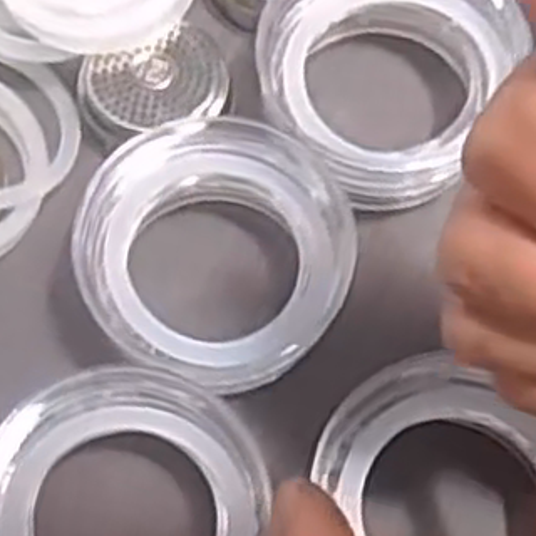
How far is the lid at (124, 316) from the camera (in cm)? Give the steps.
Edge pixels: (70, 254), (357, 254)
Actual span ≈ 7.6 cm
Span in pixels = 357 - 70 = 287 px
Focal length ≈ 1140 px
Depth = focal length × actual span / span in pixels = 1140 × 7.6 / 287 = 30.2 cm
